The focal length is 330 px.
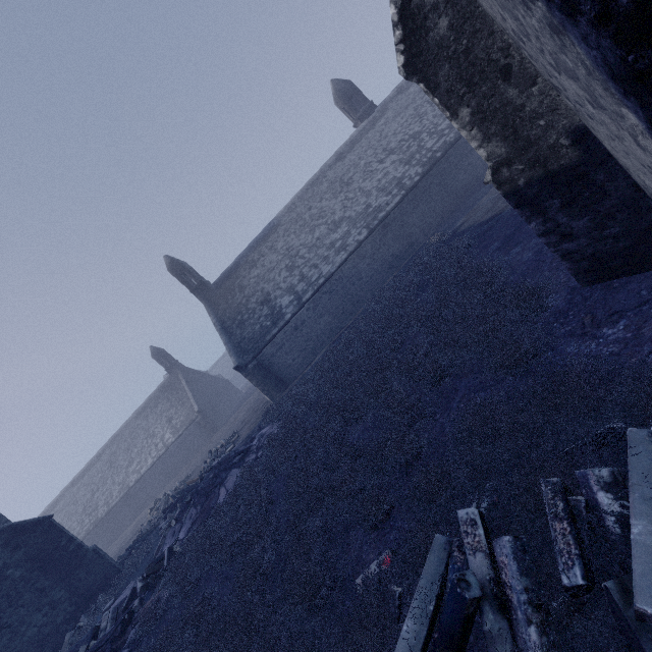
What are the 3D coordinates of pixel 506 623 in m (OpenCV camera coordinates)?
(1.28, 2.11, 2.31)

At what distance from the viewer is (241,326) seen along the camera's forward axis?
21.9m

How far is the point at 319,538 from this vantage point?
16.2 feet

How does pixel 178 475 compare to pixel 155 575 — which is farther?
pixel 178 475

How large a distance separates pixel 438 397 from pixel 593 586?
3568 mm

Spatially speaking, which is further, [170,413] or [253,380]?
[170,413]

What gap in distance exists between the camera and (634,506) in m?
2.12

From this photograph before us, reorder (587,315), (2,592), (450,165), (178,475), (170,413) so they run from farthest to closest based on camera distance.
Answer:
(170,413), (178,475), (450,165), (2,592), (587,315)

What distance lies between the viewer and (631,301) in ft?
13.2

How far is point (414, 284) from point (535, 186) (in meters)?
8.77

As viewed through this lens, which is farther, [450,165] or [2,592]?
[450,165]

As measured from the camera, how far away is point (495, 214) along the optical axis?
11859mm

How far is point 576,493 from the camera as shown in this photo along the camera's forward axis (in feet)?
8.61

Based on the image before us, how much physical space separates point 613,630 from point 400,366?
18.2ft

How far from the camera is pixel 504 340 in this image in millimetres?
5246

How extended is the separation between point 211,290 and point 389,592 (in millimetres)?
24411

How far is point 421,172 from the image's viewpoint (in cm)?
1998

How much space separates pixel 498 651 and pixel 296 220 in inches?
964

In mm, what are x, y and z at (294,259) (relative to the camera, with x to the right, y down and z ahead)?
(-2122, -4557, 22266)

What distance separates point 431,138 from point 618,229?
2037 centimetres

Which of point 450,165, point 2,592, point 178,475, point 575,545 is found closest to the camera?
point 575,545

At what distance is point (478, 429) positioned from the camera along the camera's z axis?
3.82 metres

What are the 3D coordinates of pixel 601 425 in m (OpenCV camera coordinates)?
(2.41, 0.87, 2.85)
